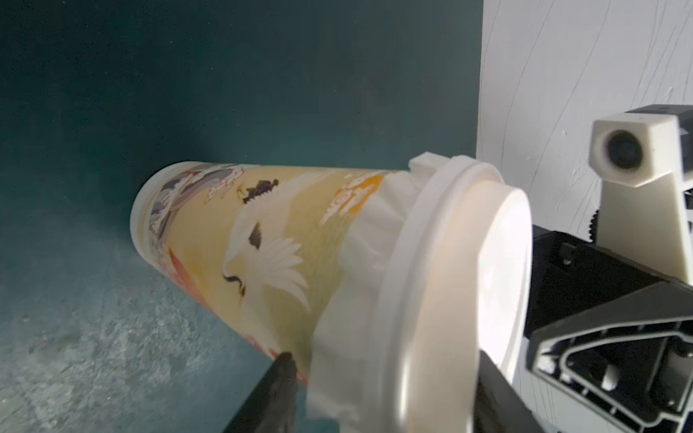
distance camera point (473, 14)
21.7 in.
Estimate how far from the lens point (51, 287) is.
6.7 in.
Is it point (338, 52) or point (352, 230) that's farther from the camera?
Point (338, 52).
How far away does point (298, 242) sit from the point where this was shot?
4.3 in.
